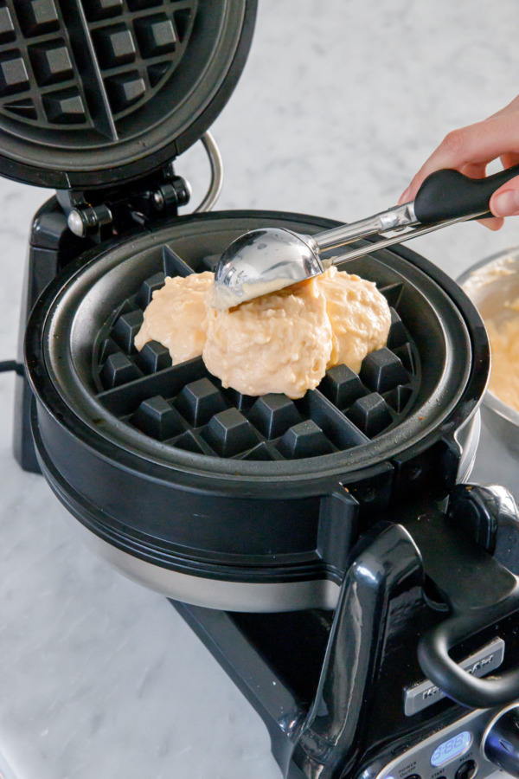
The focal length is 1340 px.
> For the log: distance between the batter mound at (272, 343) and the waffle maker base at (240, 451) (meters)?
About 0.063 m apart.
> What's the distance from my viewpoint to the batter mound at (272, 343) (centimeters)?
Around 74.9 cm.
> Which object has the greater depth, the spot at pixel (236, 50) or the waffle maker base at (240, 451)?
The spot at pixel (236, 50) is further.
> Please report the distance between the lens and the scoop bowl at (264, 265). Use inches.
Its depth is about 29.2 in.
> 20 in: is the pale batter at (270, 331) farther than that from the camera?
Yes.
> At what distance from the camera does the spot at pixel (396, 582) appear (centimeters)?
It's roughly 65.1 cm from the lens.
